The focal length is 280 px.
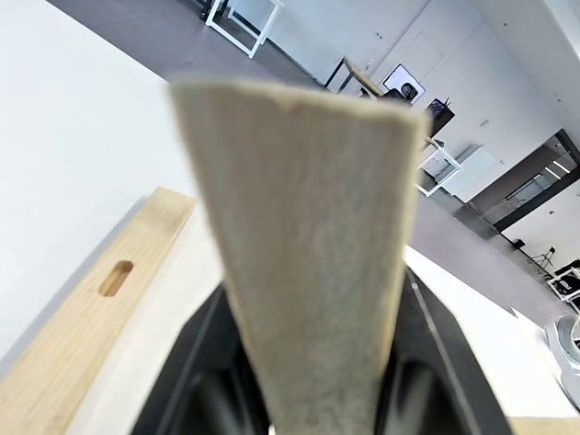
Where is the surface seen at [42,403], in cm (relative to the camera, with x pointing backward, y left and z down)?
(-10.7, 9.8, 7.4)

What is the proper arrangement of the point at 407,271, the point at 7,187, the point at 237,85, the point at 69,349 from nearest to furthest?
1. the point at 237,85
2. the point at 407,271
3. the point at 69,349
4. the point at 7,187

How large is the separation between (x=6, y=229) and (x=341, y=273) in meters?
0.210

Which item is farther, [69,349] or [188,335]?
[69,349]

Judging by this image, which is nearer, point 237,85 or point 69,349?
point 237,85

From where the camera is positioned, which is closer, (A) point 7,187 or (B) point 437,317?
(B) point 437,317

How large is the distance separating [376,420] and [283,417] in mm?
21

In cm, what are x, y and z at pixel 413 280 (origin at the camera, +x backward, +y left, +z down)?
(-6.6, -3.0, 1.5)

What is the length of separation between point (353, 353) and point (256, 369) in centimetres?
2.0

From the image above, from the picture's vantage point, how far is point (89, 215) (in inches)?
7.98

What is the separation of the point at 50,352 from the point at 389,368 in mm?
143

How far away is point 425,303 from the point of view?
6.1cm

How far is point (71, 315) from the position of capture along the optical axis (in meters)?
0.134

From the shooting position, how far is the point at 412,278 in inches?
2.62

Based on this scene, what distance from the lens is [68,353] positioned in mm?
123

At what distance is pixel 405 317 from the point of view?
2.24 inches

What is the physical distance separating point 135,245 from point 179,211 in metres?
0.046

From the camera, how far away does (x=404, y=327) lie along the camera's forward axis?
5.5 centimetres

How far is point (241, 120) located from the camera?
4.4 centimetres

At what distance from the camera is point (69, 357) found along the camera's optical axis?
4.82 inches

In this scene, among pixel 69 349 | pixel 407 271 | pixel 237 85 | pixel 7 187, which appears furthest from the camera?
pixel 7 187

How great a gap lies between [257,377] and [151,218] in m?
0.174

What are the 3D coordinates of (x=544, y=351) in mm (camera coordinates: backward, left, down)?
(-549, -530, 279)
